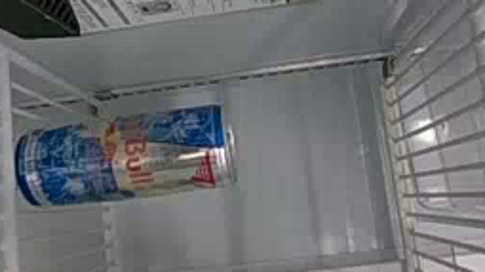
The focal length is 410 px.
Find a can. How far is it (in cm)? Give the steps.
Location: (160, 155)
Edges: (18, 172), (233, 144)
Apparent span = √((233 − 18)² + (172 − 144)²) = 217 px
Physical span ≈ 13.0 cm
Depth = focal length × physical span ÷ apparent span = 410 × 13.0 ÷ 217 = 24.6 cm
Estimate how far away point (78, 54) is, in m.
0.301
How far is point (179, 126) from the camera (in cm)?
24.5
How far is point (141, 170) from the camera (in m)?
0.243
